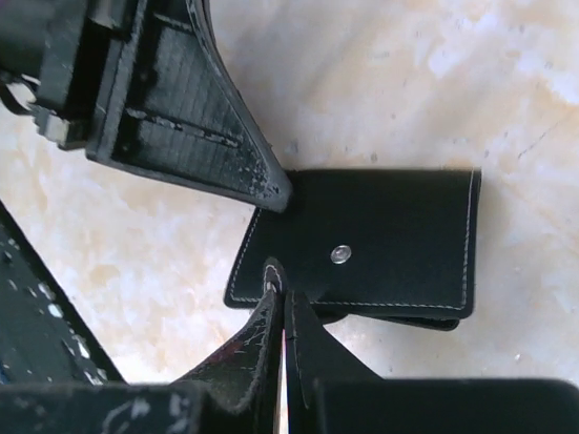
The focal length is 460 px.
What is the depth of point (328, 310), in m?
0.18
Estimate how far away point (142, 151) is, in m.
0.19
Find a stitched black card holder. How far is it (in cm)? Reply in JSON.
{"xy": [369, 241], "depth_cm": 19.0}
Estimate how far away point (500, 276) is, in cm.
19.9
